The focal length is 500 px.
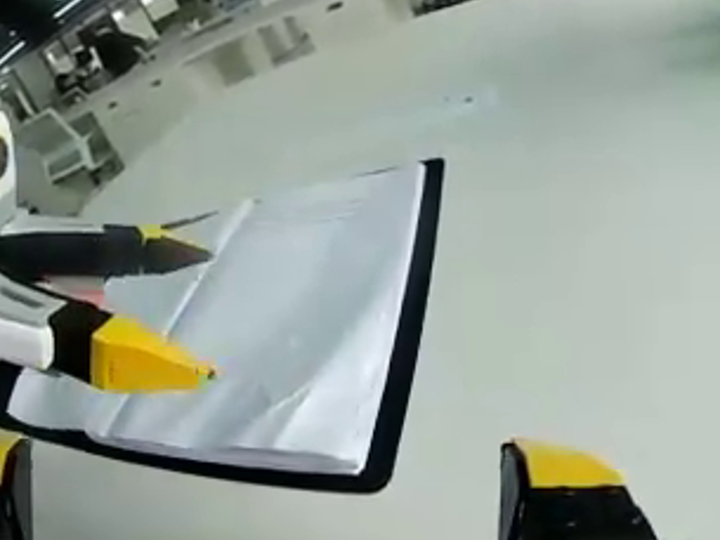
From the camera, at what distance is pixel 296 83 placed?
91.6 cm

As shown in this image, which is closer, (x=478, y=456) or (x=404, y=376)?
(x=478, y=456)

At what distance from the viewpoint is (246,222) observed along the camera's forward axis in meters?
0.478

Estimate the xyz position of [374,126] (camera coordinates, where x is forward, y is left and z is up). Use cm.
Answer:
(58.9, -2.1, 17.3)

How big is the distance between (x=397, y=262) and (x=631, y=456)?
20.7 centimetres

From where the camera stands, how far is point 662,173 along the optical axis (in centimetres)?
32.1

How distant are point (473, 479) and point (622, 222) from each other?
0.196 m

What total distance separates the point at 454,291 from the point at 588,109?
256mm

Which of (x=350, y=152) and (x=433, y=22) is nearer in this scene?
(x=350, y=152)

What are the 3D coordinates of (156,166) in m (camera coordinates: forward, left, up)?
(0.852, 0.371, 0.192)

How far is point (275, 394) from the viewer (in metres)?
0.275

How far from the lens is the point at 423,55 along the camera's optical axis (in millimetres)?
752

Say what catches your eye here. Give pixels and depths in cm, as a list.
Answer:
- folder [308, 307]: 34.1 cm

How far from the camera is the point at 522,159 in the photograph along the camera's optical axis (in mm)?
409

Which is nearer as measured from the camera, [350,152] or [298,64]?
[350,152]

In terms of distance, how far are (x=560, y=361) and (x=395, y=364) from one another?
95 millimetres

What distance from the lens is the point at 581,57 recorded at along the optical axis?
0.526 m

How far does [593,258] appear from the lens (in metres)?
0.291
